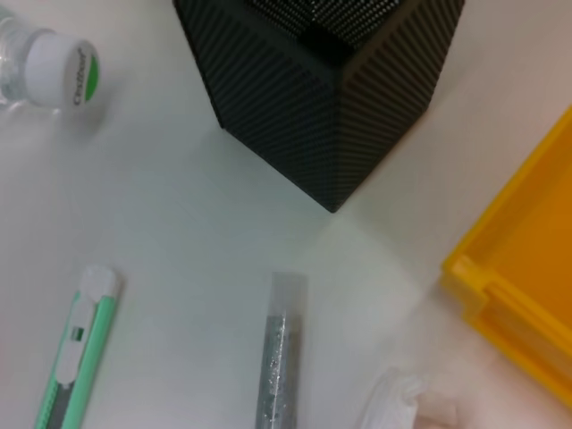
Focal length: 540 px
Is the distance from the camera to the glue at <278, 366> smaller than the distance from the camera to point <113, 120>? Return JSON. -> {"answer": true}
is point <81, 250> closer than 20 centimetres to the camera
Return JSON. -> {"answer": false}
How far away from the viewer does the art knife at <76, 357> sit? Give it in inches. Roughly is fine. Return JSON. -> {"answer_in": 9}
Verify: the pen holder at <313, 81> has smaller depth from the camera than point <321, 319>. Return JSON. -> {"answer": true}
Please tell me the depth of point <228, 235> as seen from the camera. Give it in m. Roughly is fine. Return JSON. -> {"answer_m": 0.24}
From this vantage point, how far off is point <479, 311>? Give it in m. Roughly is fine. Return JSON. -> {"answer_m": 0.19}
